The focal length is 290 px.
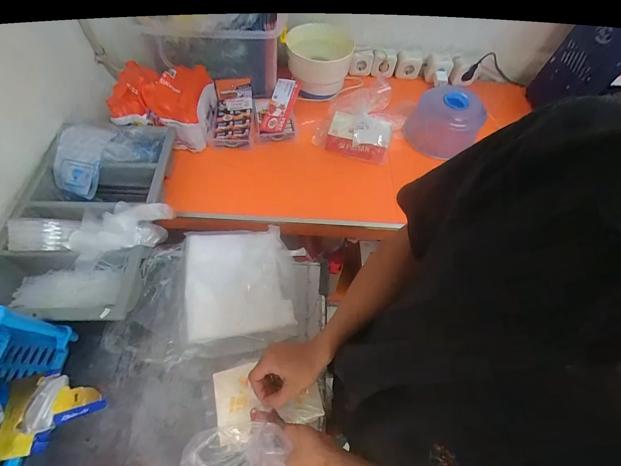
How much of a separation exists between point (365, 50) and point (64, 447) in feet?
4.015

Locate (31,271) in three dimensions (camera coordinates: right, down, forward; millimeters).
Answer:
(-578, 79, 604)

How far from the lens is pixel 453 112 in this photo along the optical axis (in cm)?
82.6

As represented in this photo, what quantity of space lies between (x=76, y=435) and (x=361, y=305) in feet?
1.818

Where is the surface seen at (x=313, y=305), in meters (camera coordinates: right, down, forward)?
(0.006, 0.162, 0.653)

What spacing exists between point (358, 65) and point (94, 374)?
3.786ft

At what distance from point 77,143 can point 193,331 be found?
20.31 inches

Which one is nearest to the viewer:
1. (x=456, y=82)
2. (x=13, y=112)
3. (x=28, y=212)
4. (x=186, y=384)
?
(x=186, y=384)

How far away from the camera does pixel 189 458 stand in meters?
0.346

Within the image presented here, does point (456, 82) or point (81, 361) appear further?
point (456, 82)

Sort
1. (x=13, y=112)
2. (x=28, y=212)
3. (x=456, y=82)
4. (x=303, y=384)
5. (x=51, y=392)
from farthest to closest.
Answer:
(x=456, y=82) > (x=13, y=112) > (x=28, y=212) > (x=51, y=392) > (x=303, y=384)

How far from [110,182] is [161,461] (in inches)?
24.25

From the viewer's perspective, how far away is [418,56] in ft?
3.511

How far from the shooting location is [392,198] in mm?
1049

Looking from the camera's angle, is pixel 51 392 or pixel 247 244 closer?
pixel 51 392

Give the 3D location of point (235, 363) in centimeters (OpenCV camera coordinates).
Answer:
(-14.6, 25.5, 56.7)

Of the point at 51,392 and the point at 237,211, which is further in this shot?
the point at 237,211

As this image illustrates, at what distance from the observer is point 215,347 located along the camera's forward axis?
0.576 m

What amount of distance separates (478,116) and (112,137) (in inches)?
38.82

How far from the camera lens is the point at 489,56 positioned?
1.026 m

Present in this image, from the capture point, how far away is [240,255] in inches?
25.94

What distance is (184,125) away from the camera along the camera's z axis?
2.484 ft

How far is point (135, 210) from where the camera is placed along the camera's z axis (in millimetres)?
603
